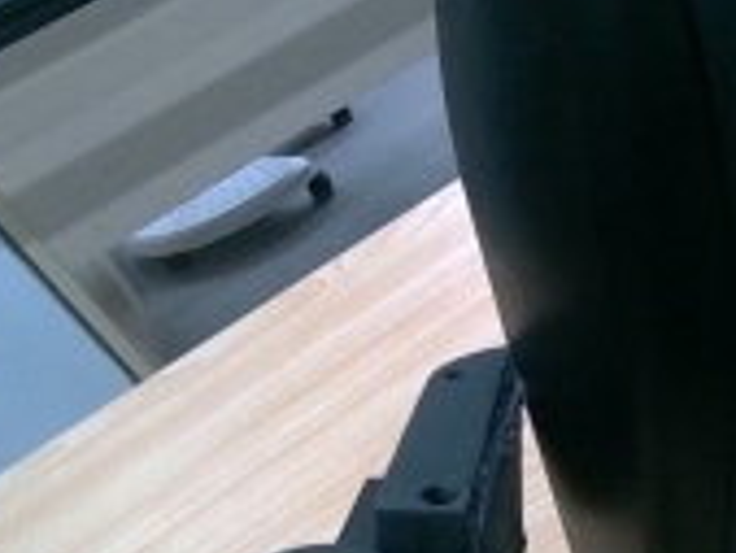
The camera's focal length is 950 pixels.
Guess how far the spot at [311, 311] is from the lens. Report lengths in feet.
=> 2 feet.
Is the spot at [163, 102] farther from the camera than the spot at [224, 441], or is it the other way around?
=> The spot at [163, 102].
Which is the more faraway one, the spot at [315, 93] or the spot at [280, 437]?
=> The spot at [315, 93].
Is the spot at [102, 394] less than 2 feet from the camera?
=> Nope.
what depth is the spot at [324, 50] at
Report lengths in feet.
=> 5 feet.
